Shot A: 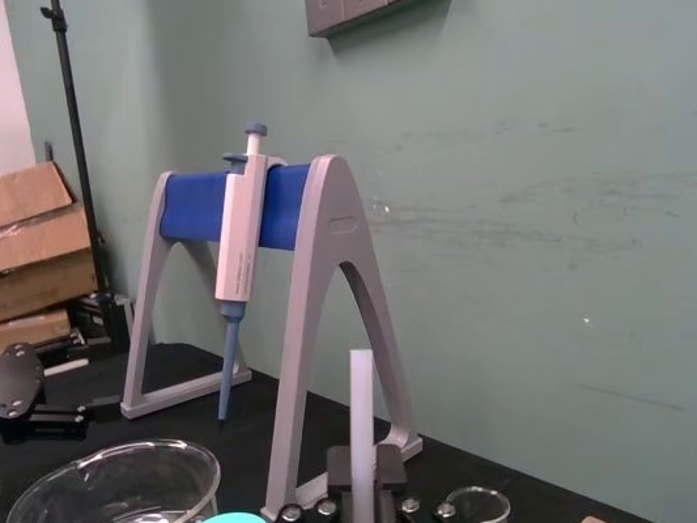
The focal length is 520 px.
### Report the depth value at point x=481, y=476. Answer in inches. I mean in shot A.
17.1 inches

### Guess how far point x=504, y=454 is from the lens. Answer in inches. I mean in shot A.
29.9 inches

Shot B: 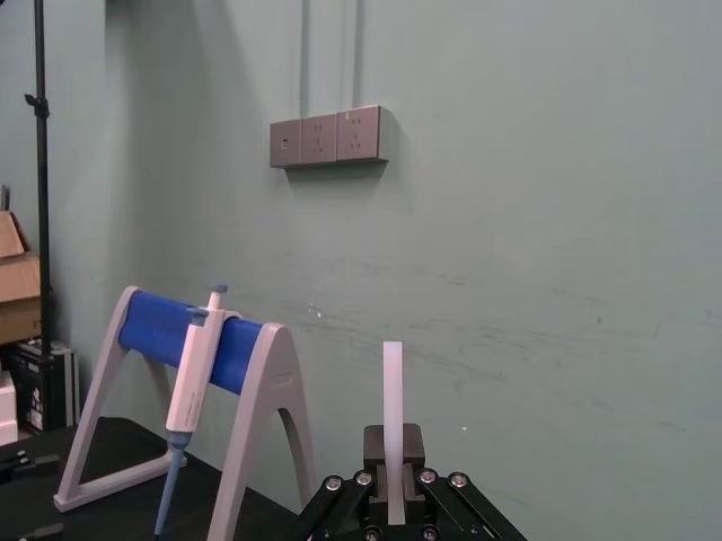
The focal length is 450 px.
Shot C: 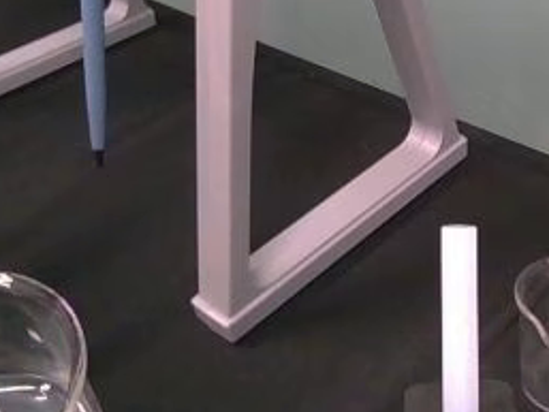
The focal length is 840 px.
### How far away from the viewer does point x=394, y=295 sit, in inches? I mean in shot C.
15.1 inches

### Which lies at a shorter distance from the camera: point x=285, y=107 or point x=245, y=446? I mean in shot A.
point x=245, y=446

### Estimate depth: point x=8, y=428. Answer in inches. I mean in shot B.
55.3 inches

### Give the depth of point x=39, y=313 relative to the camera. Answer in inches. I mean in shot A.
64.6 inches

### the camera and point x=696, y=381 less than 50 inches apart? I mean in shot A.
yes

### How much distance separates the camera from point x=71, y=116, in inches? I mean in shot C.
21.2 inches

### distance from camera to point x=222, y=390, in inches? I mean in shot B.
41.3 inches

